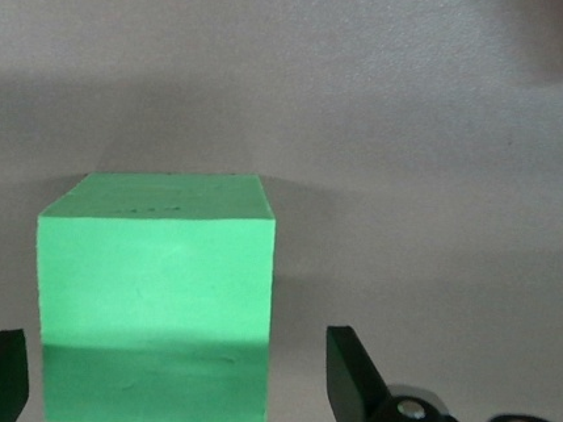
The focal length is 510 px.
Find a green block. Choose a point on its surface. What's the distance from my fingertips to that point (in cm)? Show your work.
Where the fingertips would meet: at (177, 337), depth ≈ 16.4 cm
Green block: at (156, 260), depth ≈ 12.8 cm
Forward = object depth − fingertip depth = 12.8 − 16.4 = -3.6 cm
Right of the fingertips ≈ -0.3 cm
Down from the fingertips ≈ -3.2 cm
Distance = √(forward² + right² + down²) = √((-3.6)² + (-0.3)² + (-3.2)²) = 4.8 cm
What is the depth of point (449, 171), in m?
0.185
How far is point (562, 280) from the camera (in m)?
0.191
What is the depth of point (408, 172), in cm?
18.5
